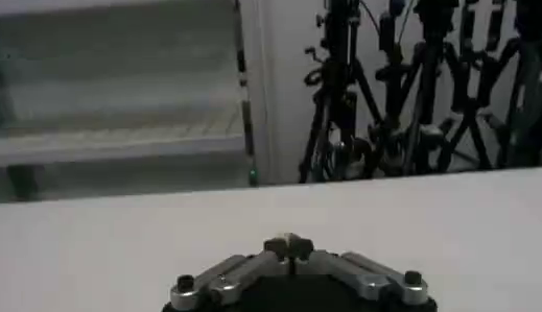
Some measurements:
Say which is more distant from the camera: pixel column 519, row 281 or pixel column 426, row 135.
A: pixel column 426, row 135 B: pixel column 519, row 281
A
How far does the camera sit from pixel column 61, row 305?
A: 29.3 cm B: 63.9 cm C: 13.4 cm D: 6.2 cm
A
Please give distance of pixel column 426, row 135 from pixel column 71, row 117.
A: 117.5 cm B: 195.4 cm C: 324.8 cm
A
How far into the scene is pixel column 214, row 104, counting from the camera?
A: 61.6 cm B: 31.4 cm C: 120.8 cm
C
